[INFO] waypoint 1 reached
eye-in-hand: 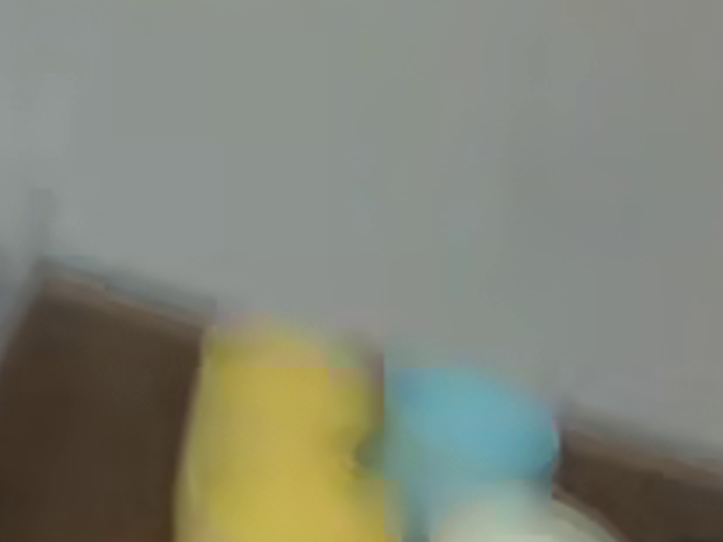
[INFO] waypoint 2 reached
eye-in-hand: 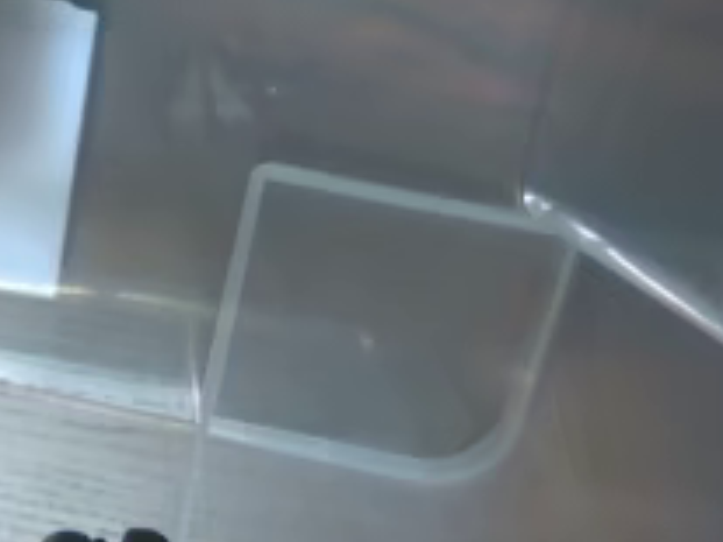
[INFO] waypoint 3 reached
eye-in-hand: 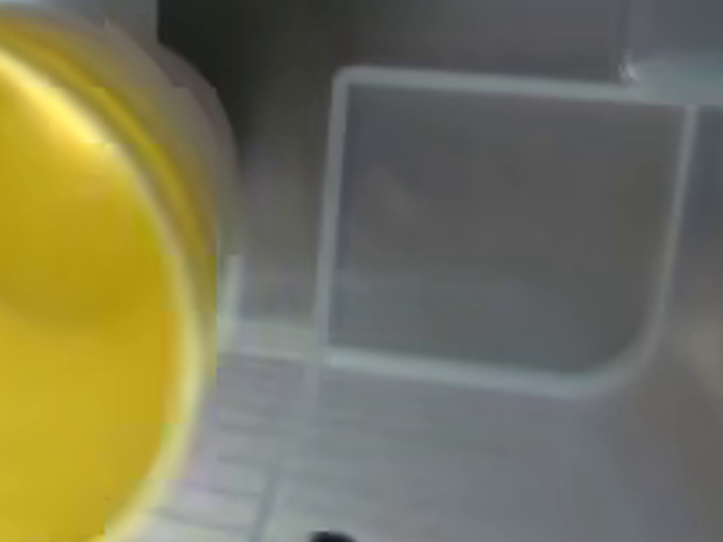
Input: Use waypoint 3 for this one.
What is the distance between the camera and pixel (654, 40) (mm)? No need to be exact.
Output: Approx. 261 mm.
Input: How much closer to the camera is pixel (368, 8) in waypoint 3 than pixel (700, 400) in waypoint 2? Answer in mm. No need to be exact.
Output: 42 mm.
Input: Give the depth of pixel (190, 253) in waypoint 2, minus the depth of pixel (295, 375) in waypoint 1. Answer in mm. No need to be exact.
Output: -210 mm.
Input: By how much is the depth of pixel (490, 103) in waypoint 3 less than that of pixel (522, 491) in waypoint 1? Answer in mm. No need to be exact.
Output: 207 mm.
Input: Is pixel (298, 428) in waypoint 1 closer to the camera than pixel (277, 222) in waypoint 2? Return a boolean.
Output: False
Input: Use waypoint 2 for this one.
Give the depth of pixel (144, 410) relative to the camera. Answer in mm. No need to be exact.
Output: Approx. 284 mm.
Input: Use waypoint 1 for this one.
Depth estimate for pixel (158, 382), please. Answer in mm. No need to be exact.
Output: Approx. 587 mm.
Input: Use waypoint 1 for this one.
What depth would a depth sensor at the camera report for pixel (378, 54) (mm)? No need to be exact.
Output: Approx. 590 mm.
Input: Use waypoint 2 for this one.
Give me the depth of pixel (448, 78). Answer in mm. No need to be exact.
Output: Approx. 265 mm.
